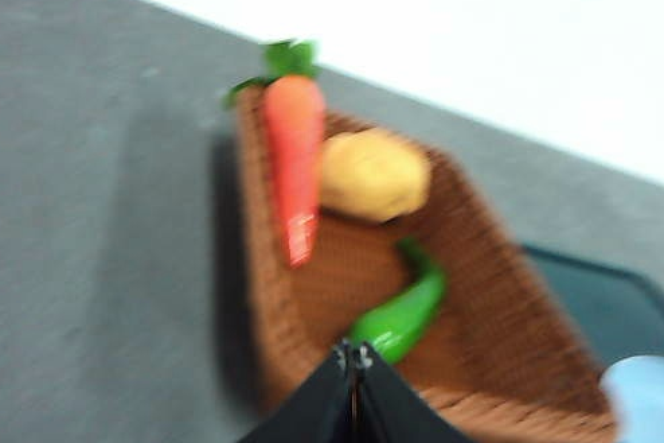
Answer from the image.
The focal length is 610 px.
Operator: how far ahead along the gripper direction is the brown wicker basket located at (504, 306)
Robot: 23.2 centimeters
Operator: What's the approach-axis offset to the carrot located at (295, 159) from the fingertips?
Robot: 26.8 centimeters
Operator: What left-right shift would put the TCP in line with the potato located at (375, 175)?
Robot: right 1.5 centimeters
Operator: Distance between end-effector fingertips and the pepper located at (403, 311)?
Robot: 19.8 centimeters
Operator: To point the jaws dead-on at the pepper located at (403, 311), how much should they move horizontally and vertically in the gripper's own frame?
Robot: right 2.7 centimeters, then down 8.0 centimeters
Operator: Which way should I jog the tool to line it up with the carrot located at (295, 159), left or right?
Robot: left
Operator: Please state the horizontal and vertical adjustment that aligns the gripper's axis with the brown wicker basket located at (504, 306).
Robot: right 9.5 centimeters, then down 10.3 centimeters
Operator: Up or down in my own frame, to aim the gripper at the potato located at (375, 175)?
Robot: down
